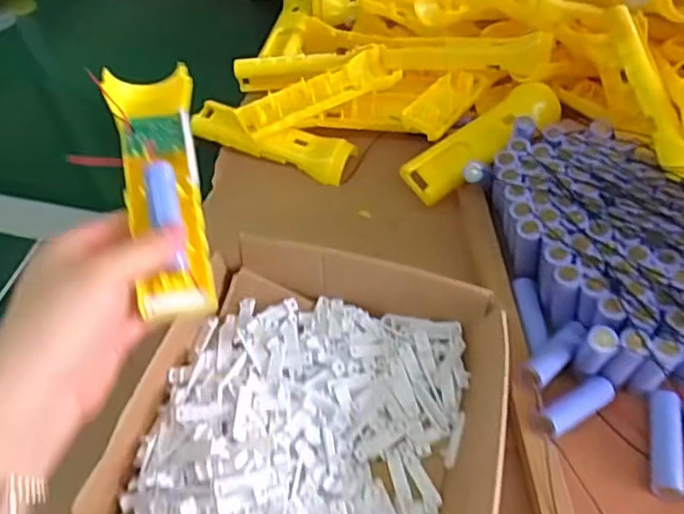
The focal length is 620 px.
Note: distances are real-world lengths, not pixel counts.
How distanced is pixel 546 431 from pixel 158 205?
0.276 m

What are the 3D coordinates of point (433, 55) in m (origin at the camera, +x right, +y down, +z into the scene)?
(0.090, -0.199, 0.608)

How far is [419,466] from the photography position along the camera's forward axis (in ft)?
1.316

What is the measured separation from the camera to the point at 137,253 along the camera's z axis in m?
0.327

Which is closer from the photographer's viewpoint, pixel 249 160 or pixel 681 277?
pixel 681 277

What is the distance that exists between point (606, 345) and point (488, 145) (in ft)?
0.684

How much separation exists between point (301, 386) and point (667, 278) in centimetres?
25.1

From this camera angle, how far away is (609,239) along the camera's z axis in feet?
1.401

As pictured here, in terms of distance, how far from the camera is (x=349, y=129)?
608 mm

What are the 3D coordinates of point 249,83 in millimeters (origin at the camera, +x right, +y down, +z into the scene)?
(-101, -189, 673)

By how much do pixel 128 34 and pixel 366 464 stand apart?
55.19 inches

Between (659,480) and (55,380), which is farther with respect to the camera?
(659,480)

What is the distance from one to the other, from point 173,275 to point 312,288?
13.1 centimetres

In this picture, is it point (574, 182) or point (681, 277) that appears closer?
point (681, 277)

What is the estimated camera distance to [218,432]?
394mm

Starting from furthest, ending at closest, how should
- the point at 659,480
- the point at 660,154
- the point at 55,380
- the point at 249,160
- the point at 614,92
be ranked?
the point at 249,160, the point at 614,92, the point at 660,154, the point at 659,480, the point at 55,380

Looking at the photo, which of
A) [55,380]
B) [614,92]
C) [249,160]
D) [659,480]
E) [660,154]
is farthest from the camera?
[249,160]

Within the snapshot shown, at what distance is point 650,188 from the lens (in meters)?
0.449

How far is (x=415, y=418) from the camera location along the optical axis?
1.368 feet

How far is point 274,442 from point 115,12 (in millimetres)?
1347

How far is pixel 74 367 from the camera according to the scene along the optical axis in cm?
30.0

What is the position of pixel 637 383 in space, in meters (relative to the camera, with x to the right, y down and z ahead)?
(0.201, 0.086, 0.417)

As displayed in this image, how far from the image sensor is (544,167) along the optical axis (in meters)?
0.474
